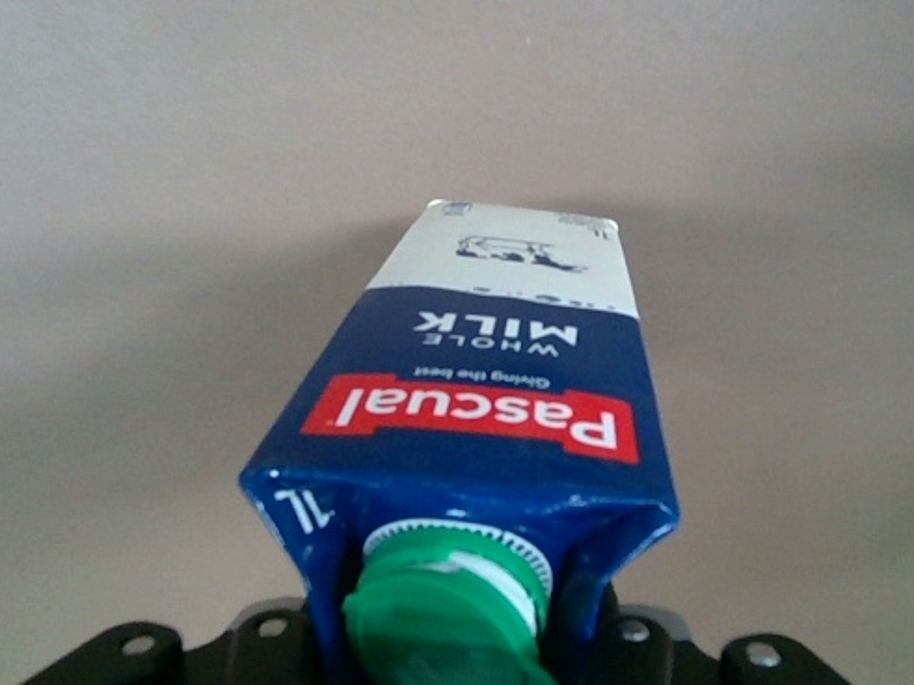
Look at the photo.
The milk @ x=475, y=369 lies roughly 2.3 inches from the fingertips.
